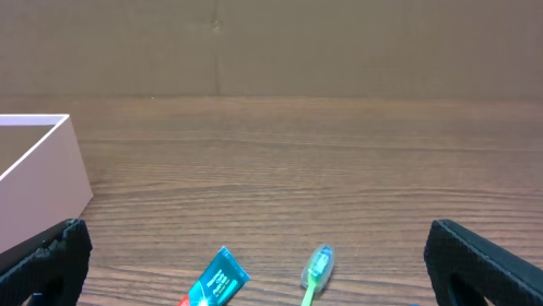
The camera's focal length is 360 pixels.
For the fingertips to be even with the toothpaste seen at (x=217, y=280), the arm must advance 12.5 centimeters.
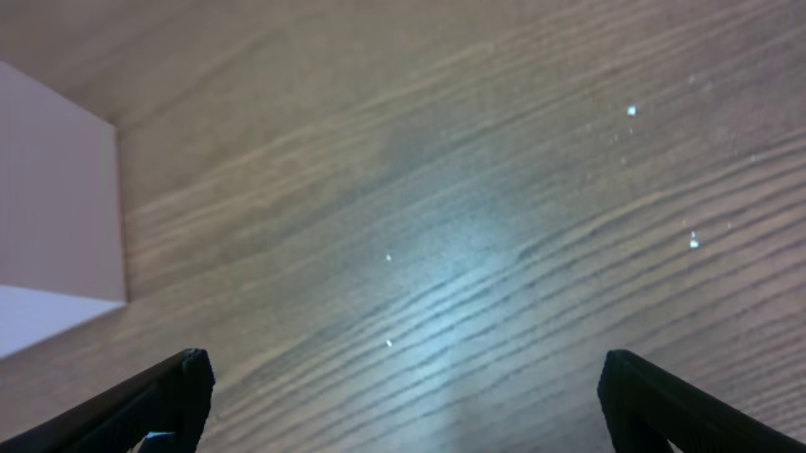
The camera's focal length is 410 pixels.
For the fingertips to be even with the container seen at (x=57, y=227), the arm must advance 19.2 centimeters.
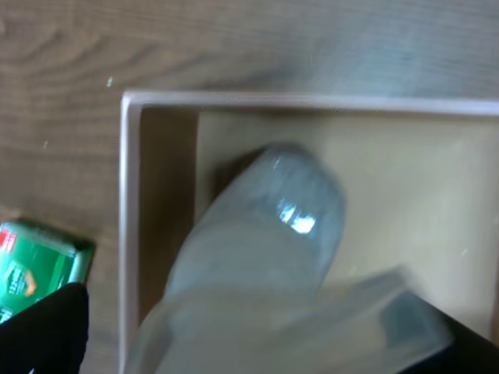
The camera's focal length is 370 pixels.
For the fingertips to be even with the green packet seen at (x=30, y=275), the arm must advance 10.2 centimeters.
